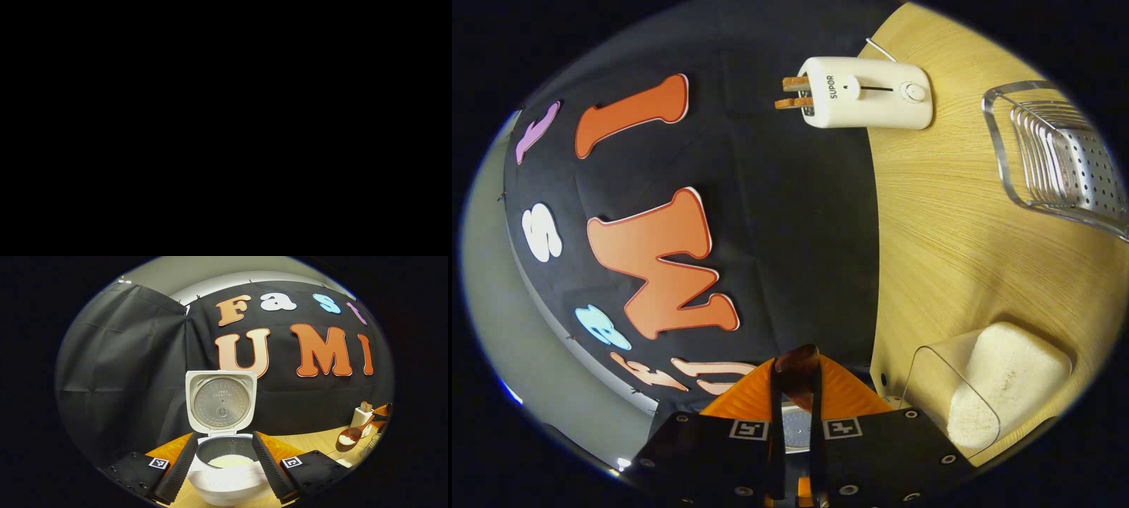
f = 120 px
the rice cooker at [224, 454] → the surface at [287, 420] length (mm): 392
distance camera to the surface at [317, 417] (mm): 434
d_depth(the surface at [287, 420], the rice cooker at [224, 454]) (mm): 154
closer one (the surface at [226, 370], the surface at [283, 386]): surface at [283, 386]
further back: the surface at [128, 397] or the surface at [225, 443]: surface at [128, 397]
